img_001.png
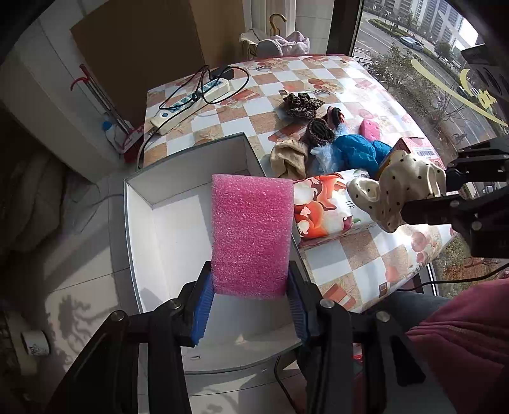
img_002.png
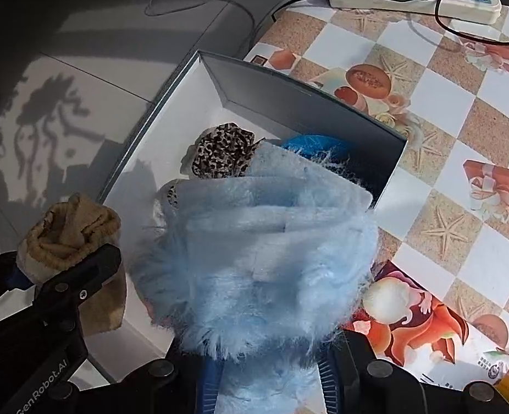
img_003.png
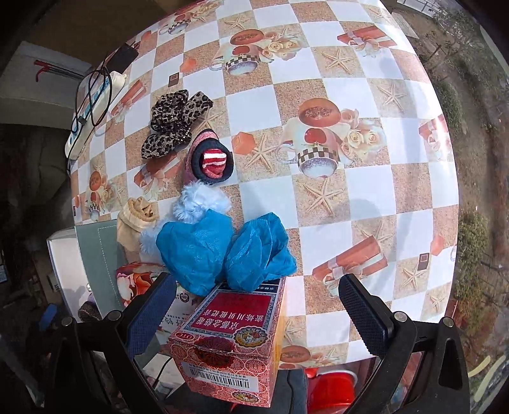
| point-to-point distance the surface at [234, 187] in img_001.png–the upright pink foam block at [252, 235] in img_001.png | 26 millimetres |
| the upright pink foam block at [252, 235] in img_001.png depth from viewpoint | 100 millimetres |
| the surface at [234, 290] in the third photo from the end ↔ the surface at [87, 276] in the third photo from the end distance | 1286 millimetres |
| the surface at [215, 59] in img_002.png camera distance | 286 millimetres |
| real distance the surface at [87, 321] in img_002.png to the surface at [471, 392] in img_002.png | 189 millimetres |
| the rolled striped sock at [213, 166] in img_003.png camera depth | 201 millimetres |
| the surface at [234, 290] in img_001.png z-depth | 104 millimetres |
